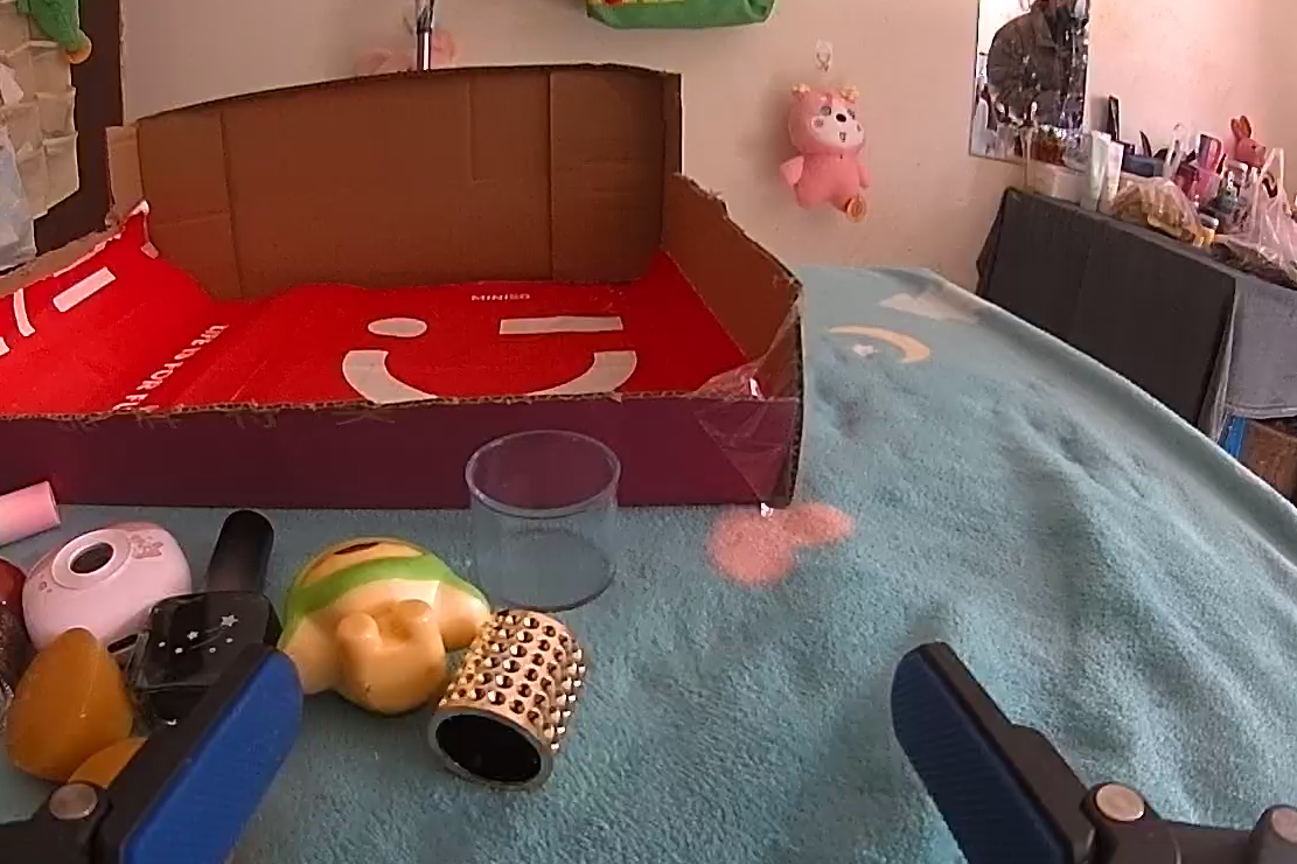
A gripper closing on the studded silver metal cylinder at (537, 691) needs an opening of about 2.4 cm.
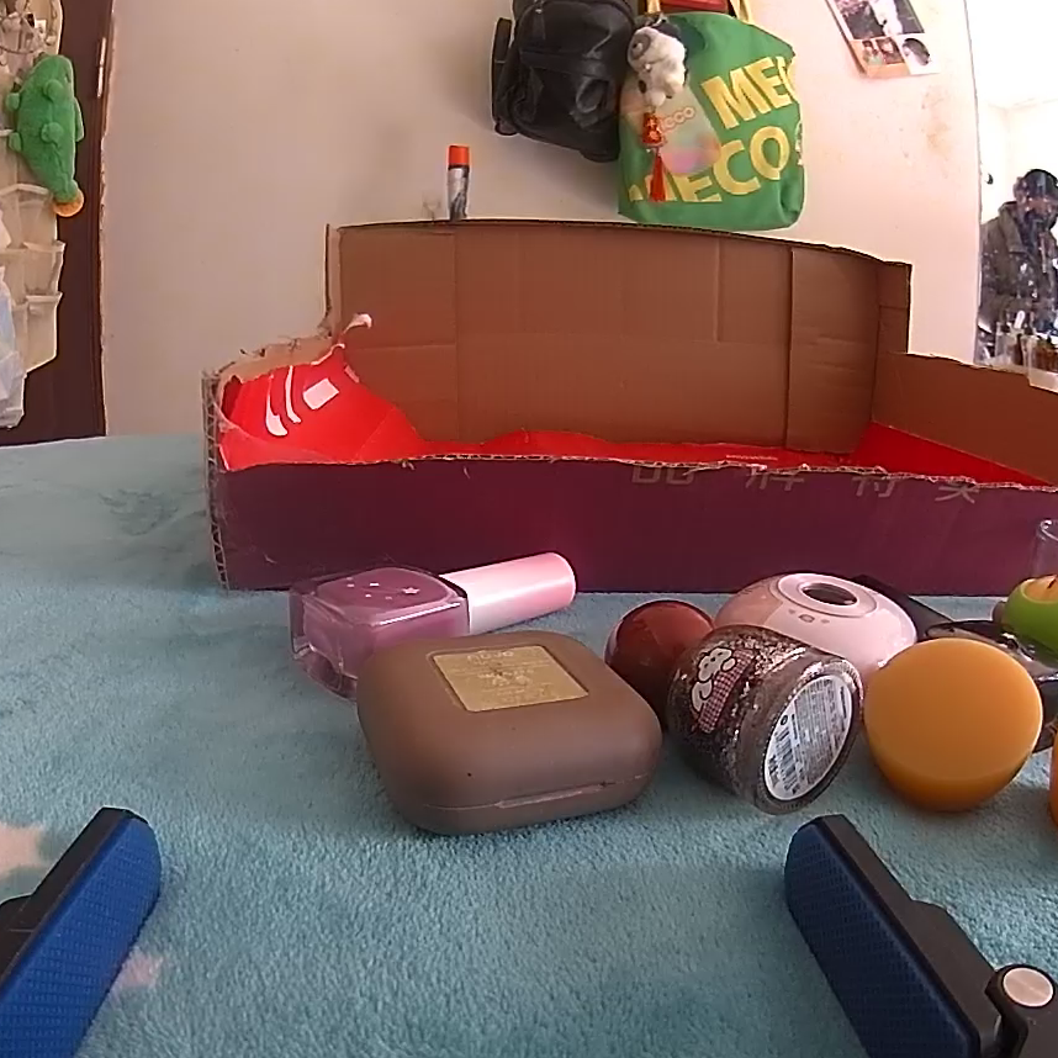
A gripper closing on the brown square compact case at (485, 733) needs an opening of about 5.0 cm.
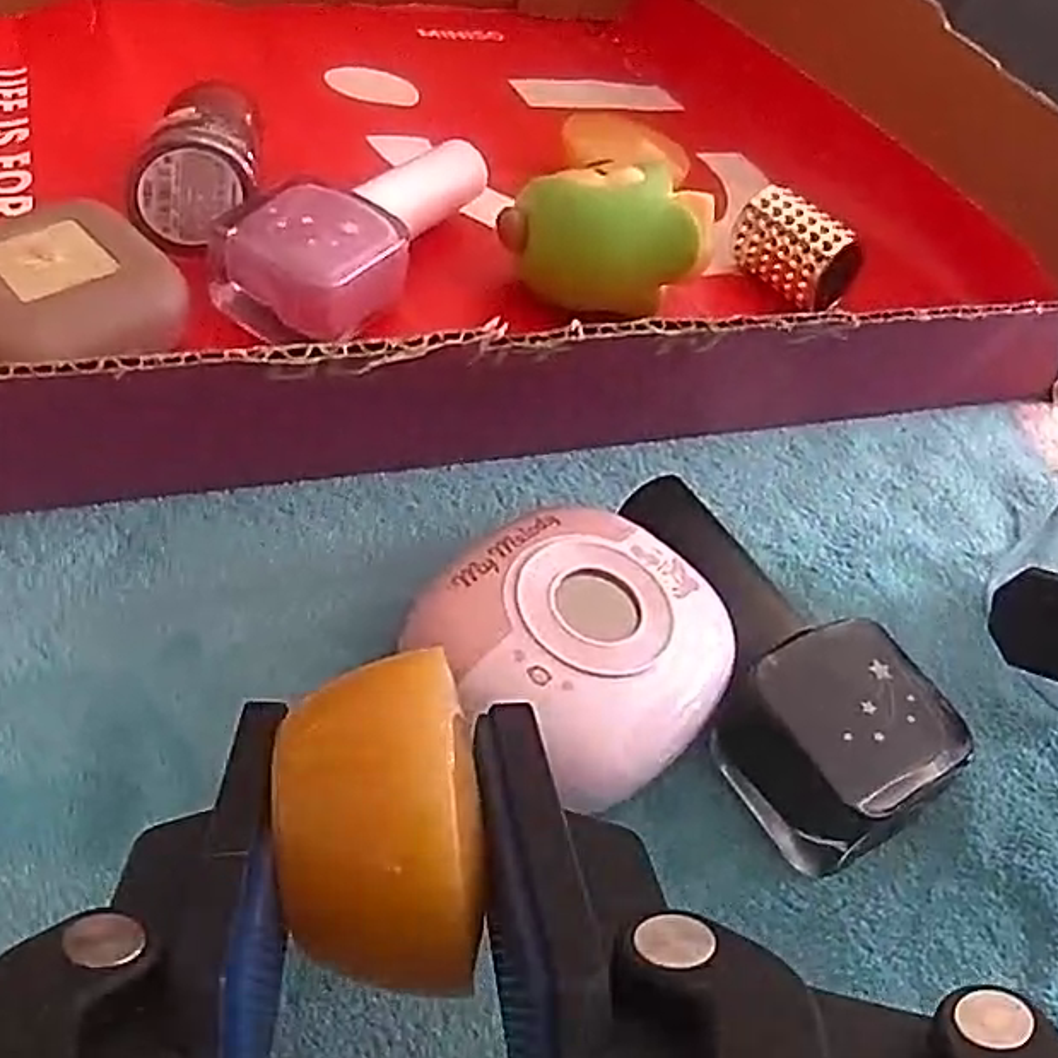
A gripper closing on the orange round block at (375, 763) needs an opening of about 1.9 cm.
